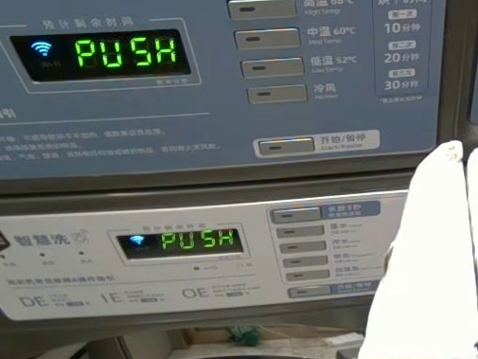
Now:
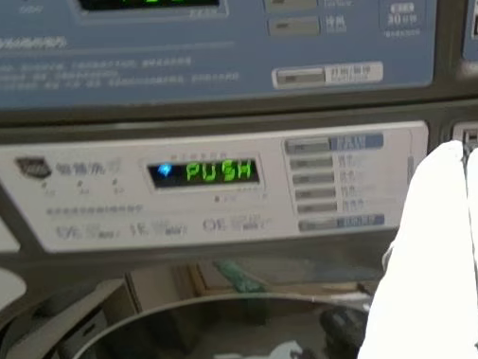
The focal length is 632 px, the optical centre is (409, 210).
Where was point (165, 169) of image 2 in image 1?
[137, 238]
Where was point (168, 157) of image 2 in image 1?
[140, 228]
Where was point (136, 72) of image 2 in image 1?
[98, 143]
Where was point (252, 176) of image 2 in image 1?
[234, 245]
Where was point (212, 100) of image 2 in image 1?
[186, 171]
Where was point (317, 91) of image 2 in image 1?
[305, 160]
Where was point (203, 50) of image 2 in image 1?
[174, 120]
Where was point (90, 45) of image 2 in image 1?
[43, 116]
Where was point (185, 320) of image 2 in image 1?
out of view
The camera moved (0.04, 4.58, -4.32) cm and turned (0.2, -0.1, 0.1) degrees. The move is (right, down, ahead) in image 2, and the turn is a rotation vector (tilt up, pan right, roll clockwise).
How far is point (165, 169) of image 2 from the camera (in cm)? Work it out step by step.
Match in image 1: (137, 238)
Lens distortion: small
With the camera's turn undone = (137, 238) rotated by (-0.2, 0.1, -0.1) degrees = (138, 241)
Disparity in y = 241 - 169 = 72 px
Pixels from centre = 241 - 210 = 31 px
Depth = (focal length * move down - pixels from centre * move ahead) / disparity = (632 * 4.58 - 31 * (-4.32)) / 72 = (2894.56 - (-133.92)) / 72 = 3028.48 / 72 = 42.1 cm
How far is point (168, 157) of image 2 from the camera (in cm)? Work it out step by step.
Match in image 1: (140, 228)
Lens distortion: small
With the camera's turn undone = (140, 228) rotated by (-0.2, 0.1, -0.1) degrees = (141, 231)
Disparity in y = 231 - 157 = 74 px
Pixels from centre = 231 - 210 = 21 px
Depth = (focal length * move down - pixels from centre * move ahead) / disparity = (632 * 4.58 - 21 * (-4.32)) / 74 = (2894.56 - (-90.72)) / 74 = 2985.28 / 74 = 40.3 cm
